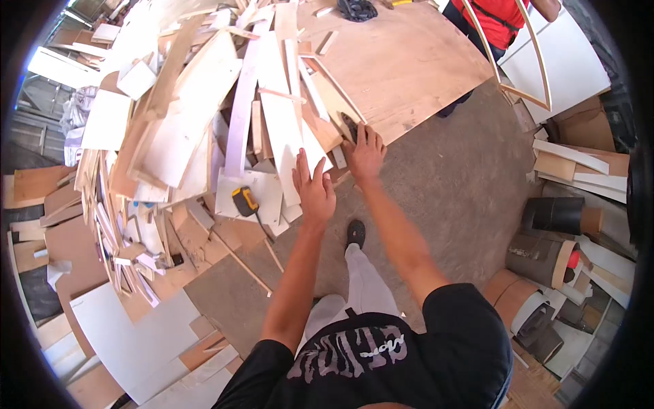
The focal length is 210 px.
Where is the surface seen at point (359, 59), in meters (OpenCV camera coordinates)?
(0.125, -0.494, 0.630)

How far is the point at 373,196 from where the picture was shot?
1.720 feet

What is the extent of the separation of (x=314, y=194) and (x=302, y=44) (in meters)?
0.606

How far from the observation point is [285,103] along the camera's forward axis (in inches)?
21.32

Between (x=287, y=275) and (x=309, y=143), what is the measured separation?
35.2 centimetres

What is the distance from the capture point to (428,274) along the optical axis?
13.43 inches

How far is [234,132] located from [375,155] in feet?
1.312

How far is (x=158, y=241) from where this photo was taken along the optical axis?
65.8cm

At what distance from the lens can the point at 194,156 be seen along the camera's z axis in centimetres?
47.3

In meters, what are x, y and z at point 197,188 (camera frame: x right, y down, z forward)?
(-0.316, -0.021, 0.451)

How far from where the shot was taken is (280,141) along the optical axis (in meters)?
0.539

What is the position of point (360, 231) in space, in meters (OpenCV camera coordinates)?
(0.221, 0.213, 1.287)

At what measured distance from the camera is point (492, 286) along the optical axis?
4.020ft

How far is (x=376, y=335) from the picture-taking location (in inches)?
12.61

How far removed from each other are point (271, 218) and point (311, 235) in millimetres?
186

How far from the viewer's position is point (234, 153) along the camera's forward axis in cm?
54.1

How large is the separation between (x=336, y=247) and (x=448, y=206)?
85.7 cm

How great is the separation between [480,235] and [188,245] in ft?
6.143
